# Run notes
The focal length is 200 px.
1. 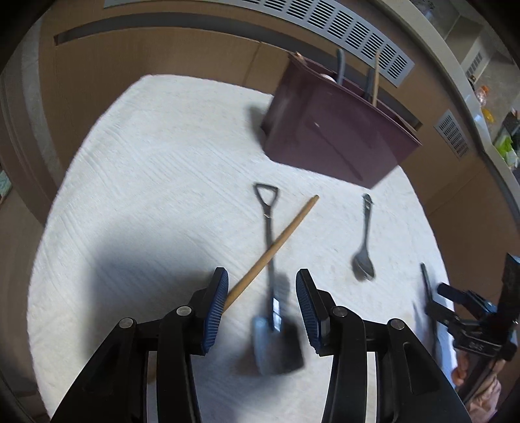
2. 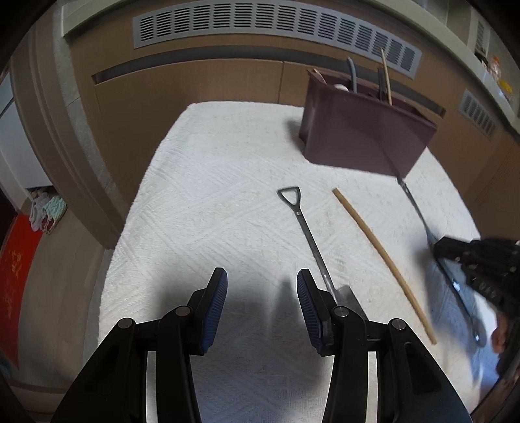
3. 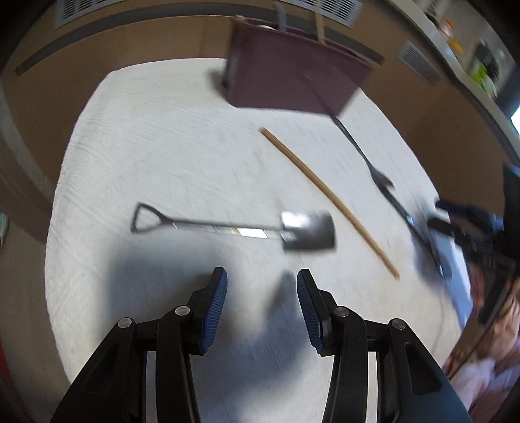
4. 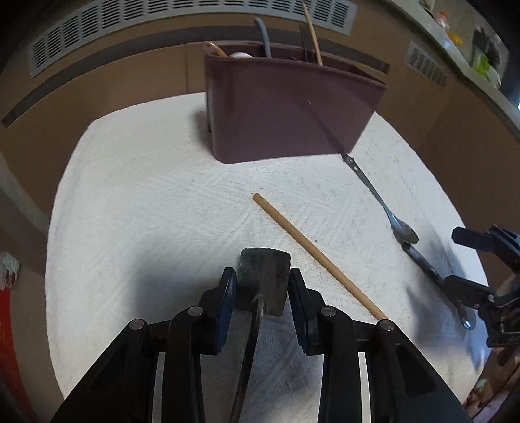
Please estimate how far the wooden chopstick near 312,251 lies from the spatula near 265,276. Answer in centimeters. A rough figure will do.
roughly 5 centimeters

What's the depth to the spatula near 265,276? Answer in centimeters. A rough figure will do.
roughly 12 centimeters

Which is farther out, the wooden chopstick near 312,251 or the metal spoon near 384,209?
the metal spoon

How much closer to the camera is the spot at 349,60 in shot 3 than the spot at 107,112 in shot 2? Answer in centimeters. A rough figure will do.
17 centimeters

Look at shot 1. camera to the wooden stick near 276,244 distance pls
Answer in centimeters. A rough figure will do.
roughly 15 centimeters

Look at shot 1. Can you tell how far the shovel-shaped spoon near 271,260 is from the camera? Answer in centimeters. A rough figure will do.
roughly 14 centimeters

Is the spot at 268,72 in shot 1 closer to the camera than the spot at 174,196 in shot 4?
no

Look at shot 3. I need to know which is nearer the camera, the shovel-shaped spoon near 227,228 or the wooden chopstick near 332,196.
the shovel-shaped spoon

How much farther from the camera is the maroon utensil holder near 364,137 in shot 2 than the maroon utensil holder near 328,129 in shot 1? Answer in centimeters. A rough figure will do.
3 centimeters

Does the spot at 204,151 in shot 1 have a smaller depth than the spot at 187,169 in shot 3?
no

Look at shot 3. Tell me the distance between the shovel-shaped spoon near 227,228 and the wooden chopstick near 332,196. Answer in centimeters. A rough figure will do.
roughly 10 centimeters

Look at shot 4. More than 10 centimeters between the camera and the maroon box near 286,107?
yes

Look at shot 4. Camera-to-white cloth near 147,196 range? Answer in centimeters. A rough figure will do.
roughly 16 centimeters

